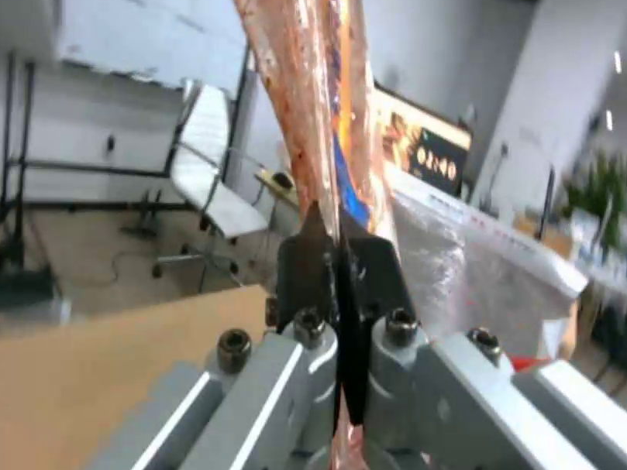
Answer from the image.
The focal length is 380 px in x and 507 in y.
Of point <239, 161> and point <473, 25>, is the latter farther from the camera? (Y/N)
Y
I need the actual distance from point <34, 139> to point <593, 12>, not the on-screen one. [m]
about 5.72 m
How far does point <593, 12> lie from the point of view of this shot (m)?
about 4.51 m
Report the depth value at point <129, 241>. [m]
about 2.67 m
